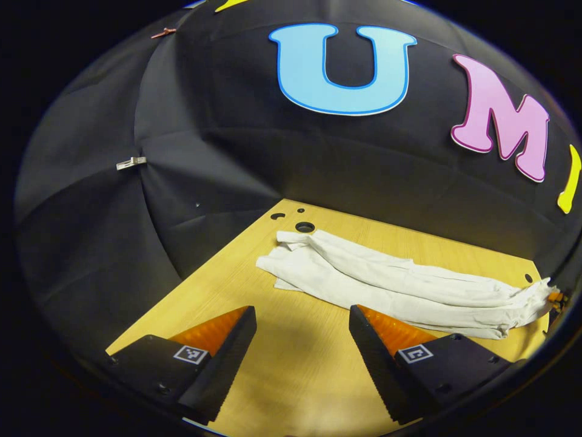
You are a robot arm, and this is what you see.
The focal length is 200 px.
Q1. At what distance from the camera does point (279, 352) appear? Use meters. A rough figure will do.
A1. 0.23 m.

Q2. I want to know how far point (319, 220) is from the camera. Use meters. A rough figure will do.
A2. Depth: 0.58 m.

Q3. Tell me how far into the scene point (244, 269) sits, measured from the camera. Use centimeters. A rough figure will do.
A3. I'd estimate 39 cm.

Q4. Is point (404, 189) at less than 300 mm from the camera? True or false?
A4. false

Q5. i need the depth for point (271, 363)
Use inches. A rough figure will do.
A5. Estimated at 8 in.

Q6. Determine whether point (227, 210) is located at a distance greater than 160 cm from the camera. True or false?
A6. false

